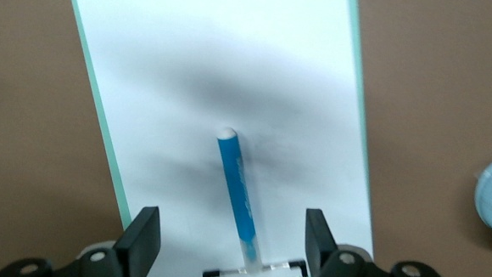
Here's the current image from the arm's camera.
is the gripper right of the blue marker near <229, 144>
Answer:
Yes
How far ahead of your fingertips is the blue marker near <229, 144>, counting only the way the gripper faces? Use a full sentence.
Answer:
The remaining forward travel before the fingers are even with the blue marker near <229, 144> is 10.6 centimetres.
